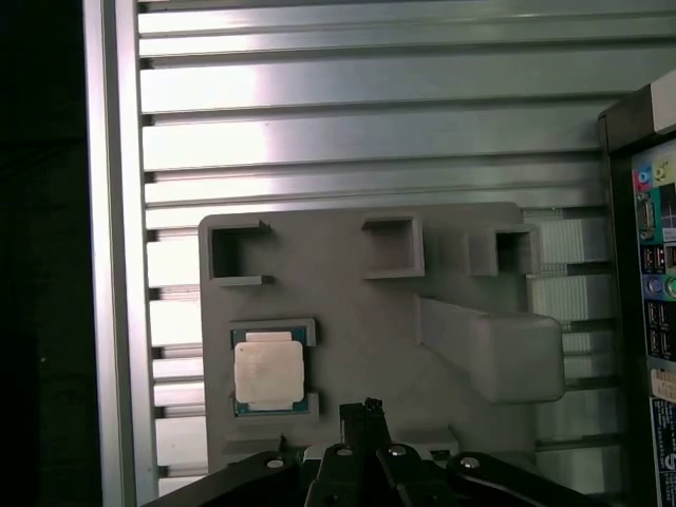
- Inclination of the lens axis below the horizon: 87°
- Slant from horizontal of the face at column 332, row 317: 0°
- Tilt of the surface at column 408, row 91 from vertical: 90°
